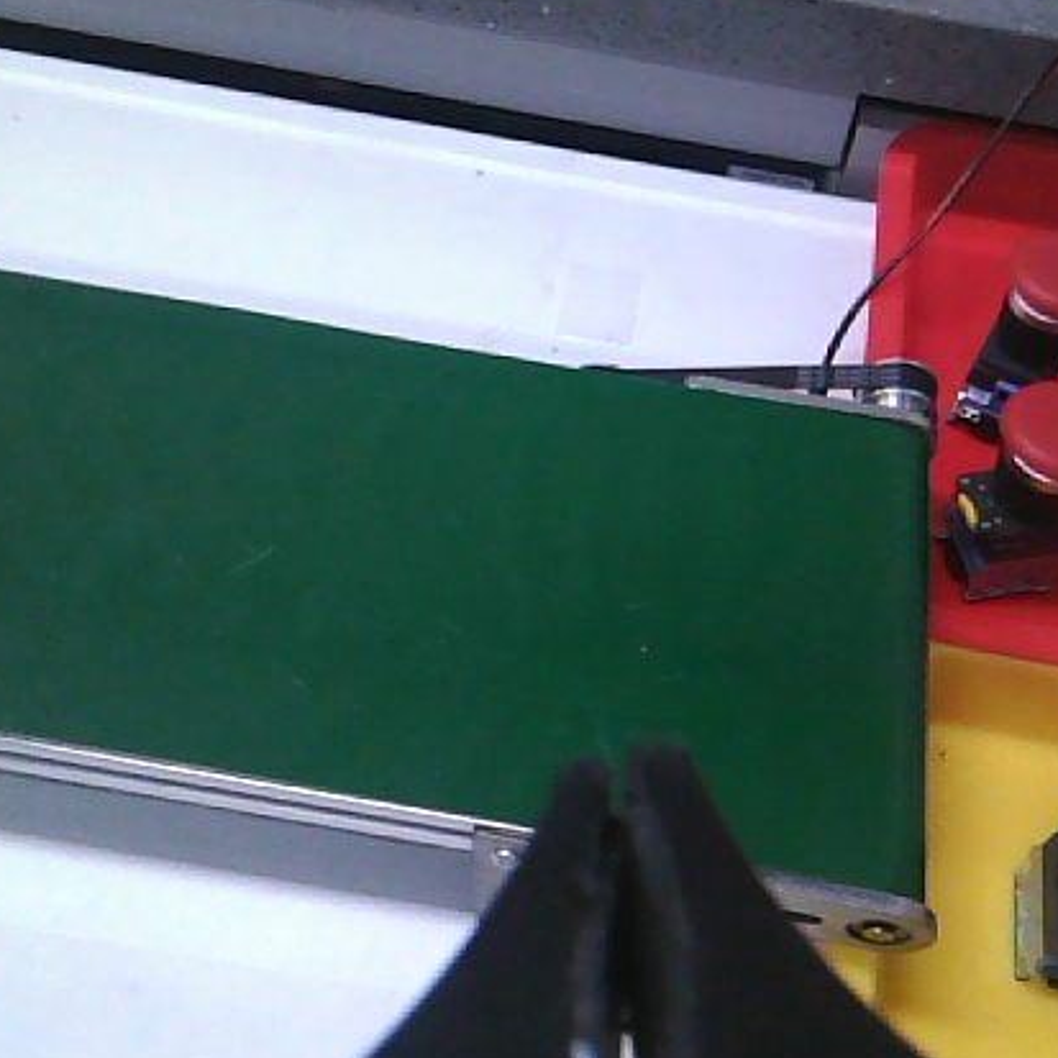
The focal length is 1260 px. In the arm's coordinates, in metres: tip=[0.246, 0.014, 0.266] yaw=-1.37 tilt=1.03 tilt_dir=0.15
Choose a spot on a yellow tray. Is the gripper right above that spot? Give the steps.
Yellow tray: pixel (1005, 1054)
Spot straight below the gripper: below the image
Offset right in the image ≈ 0.118 m
Offset up in the image ≈ 0.053 m
Image right, in the arm's axes = (cos(yaw), sin(yaw)) = (cos(-1.37), sin(-1.37)) = (0.199, -0.980)
Image up, in the arm's axes = (-sin(yaw), cos(yaw)) = (0.980, 0.199)
Move = offset right × image right + offset up × image up = 0.118 × (0.199, -0.980) + 0.053 × (0.980, 0.199) = (0.075, -0.105) m
New position = tip + move = (0.246, 0.014) + (0.075, -0.105) = (0.321, -0.091) m
Distance to move = √(0.075² + (-0.105)²) = 0.129 m
Lined up (within 0.02 m)? 0.129 ≥ 0.02, so no
